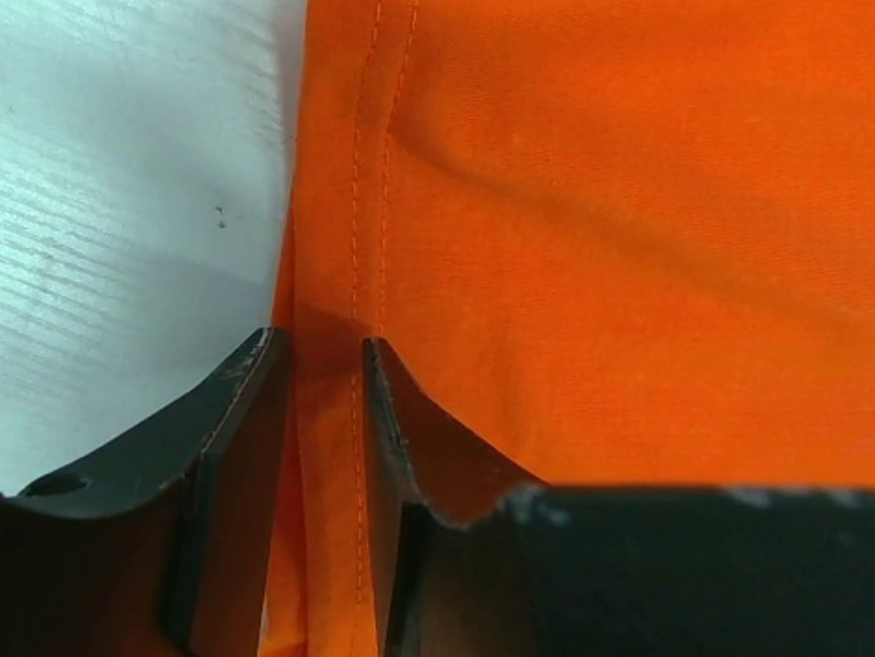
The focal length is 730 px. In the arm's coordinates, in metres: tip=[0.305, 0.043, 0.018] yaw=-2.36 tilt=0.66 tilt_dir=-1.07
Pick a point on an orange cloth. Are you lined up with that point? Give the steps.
Orange cloth: at (618, 152)
Spot straight below the gripper: (317, 343)
Gap right in the picture ~ 0.063 m
Gap up in the picture ~ 0.039 m
Picture right, in the arm's axes = (cos(yaw), sin(yaw)) = (cos(-2.36), sin(-2.36)) = (-0.710, -0.704)
Picture up, in the arm's axes = (-sin(yaw), cos(yaw)) = (0.704, -0.710)
Move = gap right * picture right + gap up * picture up = 0.063 * (-0.710, -0.704) + 0.039 * (0.704, -0.710) = (-0.017, -0.072) m
New position = tip + move = (0.305, 0.043) + (-0.017, -0.072) = (0.288, -0.029) m
Length of the move = sqrt((-0.017)**2 + (-0.072)**2) = 0.074 m
Lined up (within 0.02 m)? 0.074 >= 0.02, so no
